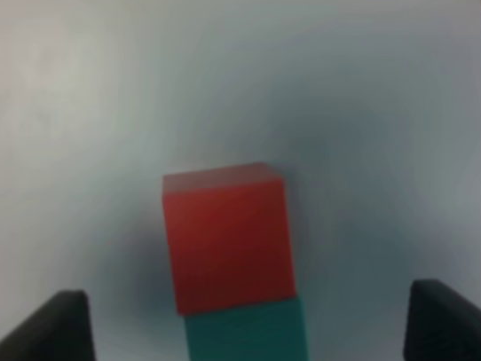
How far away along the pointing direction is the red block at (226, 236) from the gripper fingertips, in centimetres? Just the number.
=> 6.1
